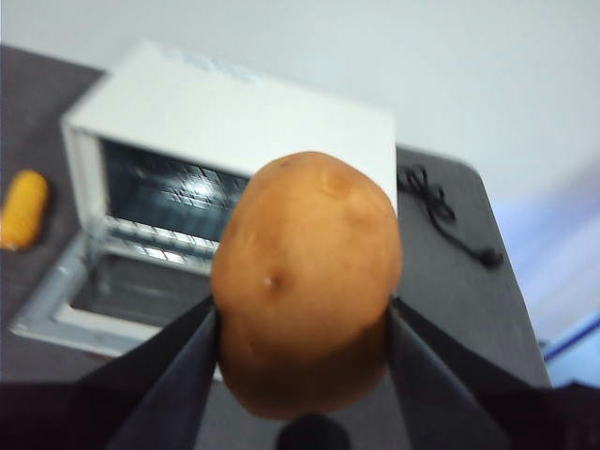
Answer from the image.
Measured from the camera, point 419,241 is 75.4cm away.
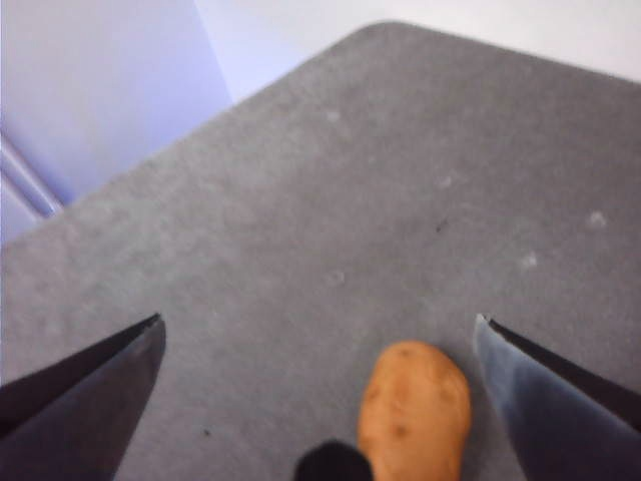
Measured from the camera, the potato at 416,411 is 24.7cm away.
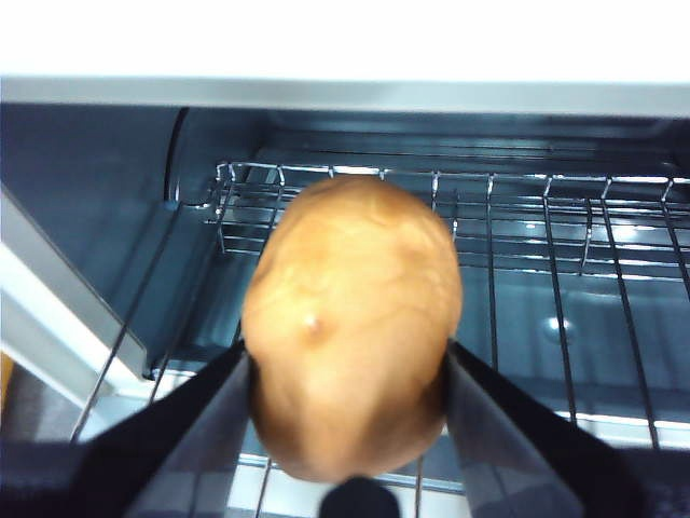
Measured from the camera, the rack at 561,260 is 25.8cm away.
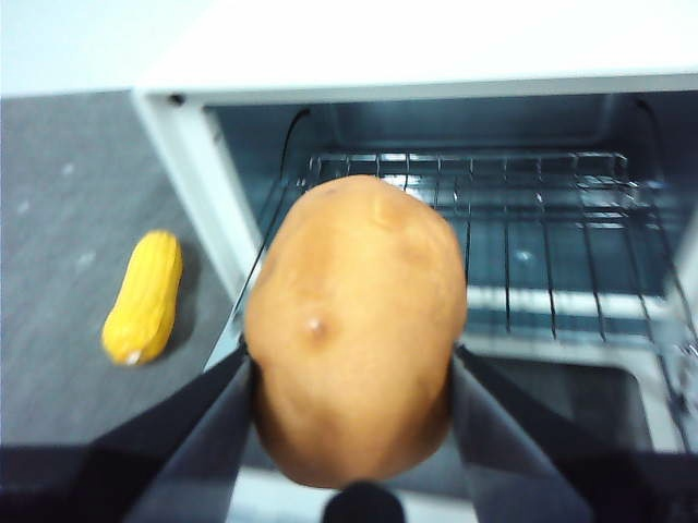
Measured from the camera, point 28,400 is 36.5cm away.
